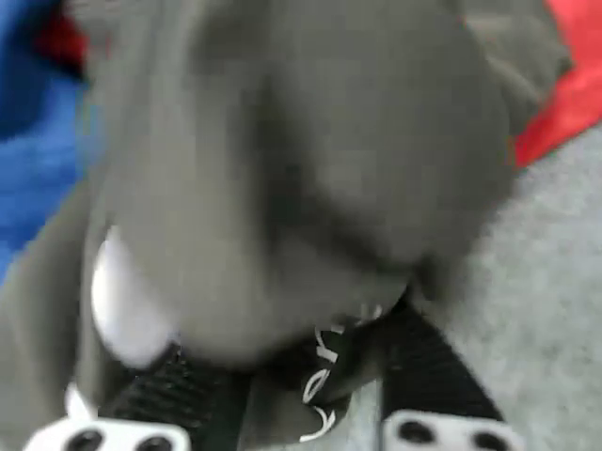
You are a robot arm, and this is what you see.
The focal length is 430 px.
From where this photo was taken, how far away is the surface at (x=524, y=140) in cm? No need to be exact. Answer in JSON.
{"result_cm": 15}
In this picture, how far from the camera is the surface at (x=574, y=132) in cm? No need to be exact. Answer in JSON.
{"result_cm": 15}
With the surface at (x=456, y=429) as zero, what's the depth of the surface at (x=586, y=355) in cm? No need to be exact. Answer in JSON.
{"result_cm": 8}
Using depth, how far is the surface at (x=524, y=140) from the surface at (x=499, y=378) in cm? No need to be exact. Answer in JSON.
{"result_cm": 8}
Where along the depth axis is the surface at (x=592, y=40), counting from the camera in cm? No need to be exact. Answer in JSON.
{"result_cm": 14}
